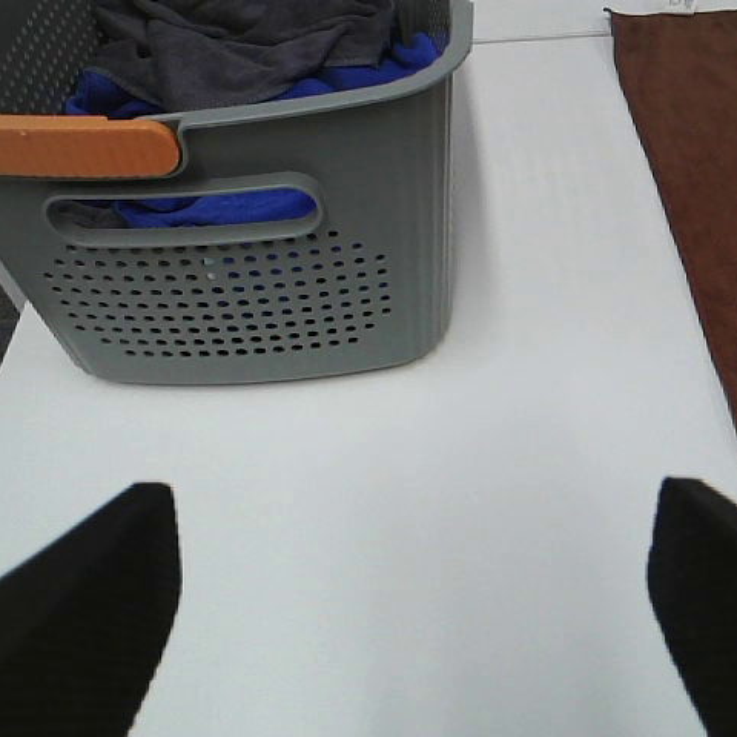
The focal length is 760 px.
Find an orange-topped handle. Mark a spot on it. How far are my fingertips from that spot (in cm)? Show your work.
Where the fingertips would meet: at (412, 534), depth ≈ 12.1 cm
Orange-topped handle: at (49, 146), depth ≈ 29.6 cm
Forward = object depth - fingertip depth = 29.6 - 12.1 = 17.5 cm
Right of the fingertips ≈ -14.1 cm
Down from the fingertips ≈ -10.5 cm
Straight-line distance = sqrt(forward^2 + right^2 + down^2) = sqrt(17.5^2 + (-14.1)^2 + (-10.5)^2) = 24.8 cm
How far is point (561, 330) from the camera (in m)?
0.457
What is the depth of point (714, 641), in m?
0.100
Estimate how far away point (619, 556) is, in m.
0.362
